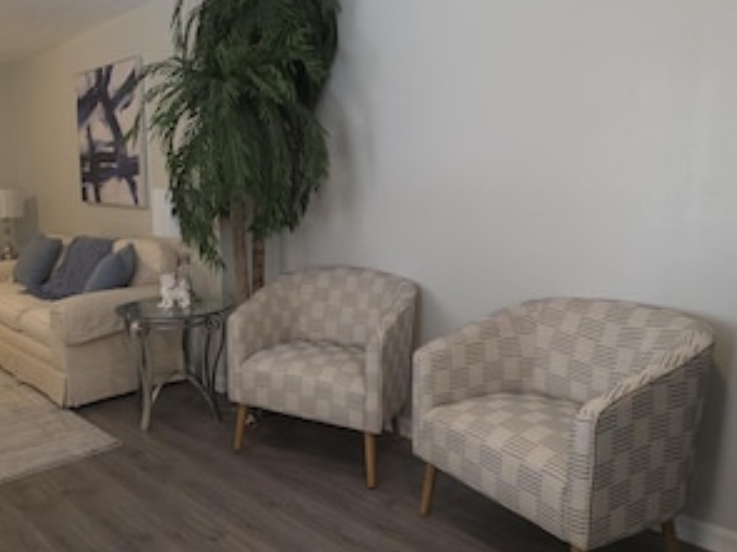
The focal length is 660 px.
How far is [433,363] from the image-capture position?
245 cm

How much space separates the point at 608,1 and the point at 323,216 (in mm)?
1534

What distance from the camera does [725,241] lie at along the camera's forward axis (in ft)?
7.81

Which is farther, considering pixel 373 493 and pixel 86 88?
pixel 86 88

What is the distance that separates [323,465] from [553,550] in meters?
0.96

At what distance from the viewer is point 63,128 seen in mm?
4961

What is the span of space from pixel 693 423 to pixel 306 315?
5.34ft

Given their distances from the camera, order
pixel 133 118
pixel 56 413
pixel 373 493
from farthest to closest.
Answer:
pixel 133 118 > pixel 56 413 > pixel 373 493

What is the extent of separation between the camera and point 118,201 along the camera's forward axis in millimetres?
4465

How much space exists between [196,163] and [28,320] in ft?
5.21

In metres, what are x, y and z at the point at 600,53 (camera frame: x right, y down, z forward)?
(0.77, -0.78, 2.53)

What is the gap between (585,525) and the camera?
2.01 m

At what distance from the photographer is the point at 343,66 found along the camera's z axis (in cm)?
322

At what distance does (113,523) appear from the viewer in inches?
93.1

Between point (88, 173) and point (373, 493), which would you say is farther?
point (88, 173)

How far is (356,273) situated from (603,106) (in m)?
1.25

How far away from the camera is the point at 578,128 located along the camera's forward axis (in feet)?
8.56

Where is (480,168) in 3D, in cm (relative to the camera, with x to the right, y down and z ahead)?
(43, -44, 287)

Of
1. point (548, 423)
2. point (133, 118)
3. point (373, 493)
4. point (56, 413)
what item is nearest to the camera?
point (548, 423)

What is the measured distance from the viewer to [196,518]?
245 centimetres

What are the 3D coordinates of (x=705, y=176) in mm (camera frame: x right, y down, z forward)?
(1027, -321, 2384)

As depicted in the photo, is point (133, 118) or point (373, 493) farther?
point (133, 118)

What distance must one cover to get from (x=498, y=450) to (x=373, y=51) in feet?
6.06
